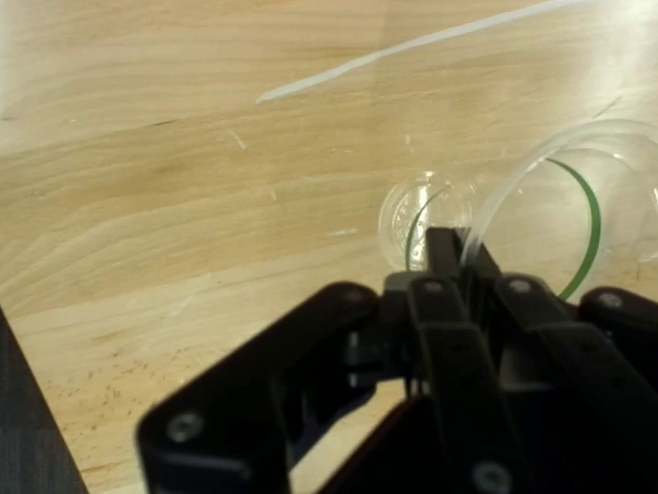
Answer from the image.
Input: Estimate the distance that separates pixel <230, 35> and pixel <1, 332>.
a) 225.2 cm
b) 120.7 cm
c) 420.1 cm
d) 64.7 cm
Output: b
Input: i need the depth for pixel <82, 127>
a) 13.7 cm
b) 27.0 cm
Output: b
Input: Estimate, in the real 3D scene, the distance from pixel <82, 127> to pixel <656, 429>.
a) 13.9 cm
b) 54.5 cm
c) 107.9 cm
d) 27.5 cm
Output: d
